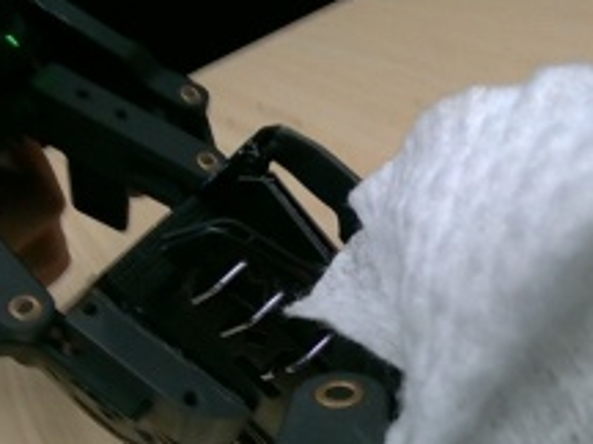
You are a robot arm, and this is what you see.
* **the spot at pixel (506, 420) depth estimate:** 6.2 cm
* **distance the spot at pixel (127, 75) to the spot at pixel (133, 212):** 21.9 cm
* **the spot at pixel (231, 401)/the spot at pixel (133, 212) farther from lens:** The spot at pixel (133, 212)
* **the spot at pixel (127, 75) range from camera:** 16.4 cm
